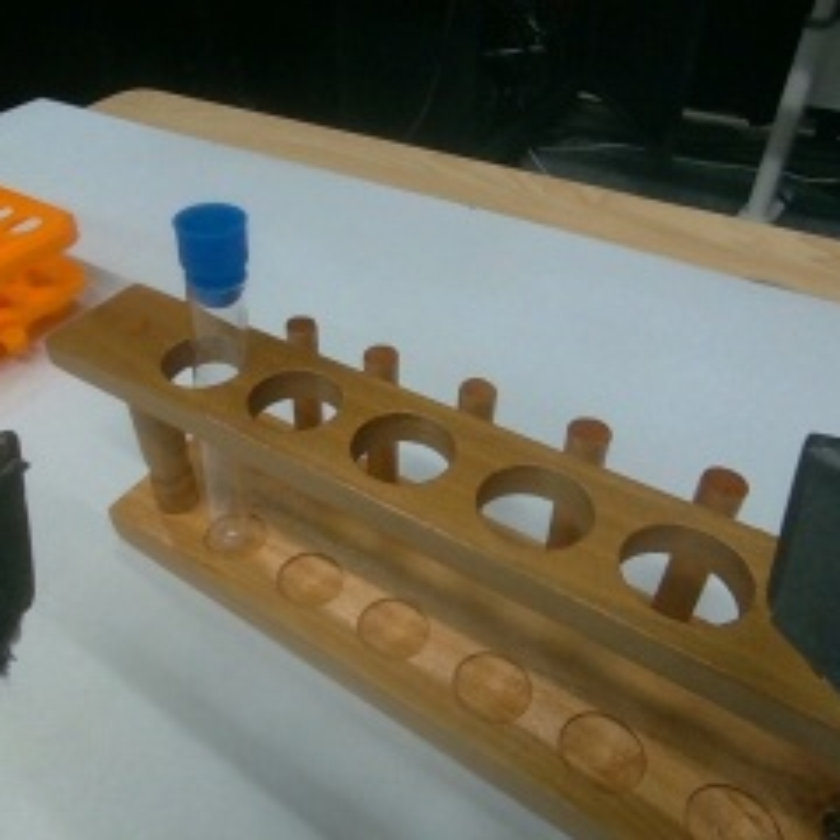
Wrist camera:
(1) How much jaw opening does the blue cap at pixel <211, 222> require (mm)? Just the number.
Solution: 14
